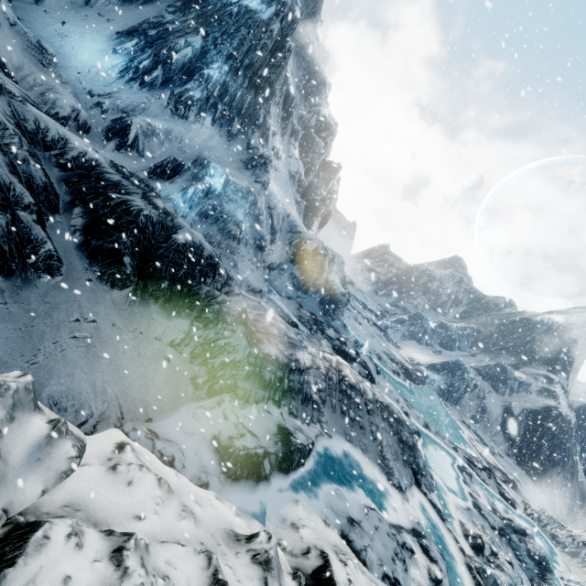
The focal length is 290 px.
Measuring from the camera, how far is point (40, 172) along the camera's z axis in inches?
291

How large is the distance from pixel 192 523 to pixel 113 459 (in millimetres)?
1695

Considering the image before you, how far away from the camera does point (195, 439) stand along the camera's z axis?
691 cm

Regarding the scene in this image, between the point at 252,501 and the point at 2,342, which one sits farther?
the point at 252,501

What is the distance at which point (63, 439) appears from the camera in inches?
174

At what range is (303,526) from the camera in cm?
695

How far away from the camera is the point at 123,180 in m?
9.37

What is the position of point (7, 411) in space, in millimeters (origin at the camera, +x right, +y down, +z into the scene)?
(-3894, 1619, 4000)

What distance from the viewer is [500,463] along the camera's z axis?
33.6m

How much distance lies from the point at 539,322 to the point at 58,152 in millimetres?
81155

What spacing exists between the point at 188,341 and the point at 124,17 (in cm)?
2879

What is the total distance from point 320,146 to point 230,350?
121 feet

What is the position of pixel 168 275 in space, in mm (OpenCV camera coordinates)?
(-3822, -546, 8961)

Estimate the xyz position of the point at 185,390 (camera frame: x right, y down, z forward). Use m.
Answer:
(-2.81, 2.54, 7.64)

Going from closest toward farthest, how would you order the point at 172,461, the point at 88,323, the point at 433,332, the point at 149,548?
the point at 149,548
the point at 172,461
the point at 88,323
the point at 433,332

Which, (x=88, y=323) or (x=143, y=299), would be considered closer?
(x=88, y=323)

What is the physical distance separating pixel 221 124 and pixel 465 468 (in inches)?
1245

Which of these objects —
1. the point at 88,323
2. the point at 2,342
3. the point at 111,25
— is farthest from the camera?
the point at 111,25

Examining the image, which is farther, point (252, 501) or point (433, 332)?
point (433, 332)

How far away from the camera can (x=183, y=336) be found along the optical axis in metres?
8.40

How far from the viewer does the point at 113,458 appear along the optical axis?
4945mm

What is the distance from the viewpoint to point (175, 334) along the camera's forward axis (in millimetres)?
8242

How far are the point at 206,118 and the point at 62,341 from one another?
877 inches
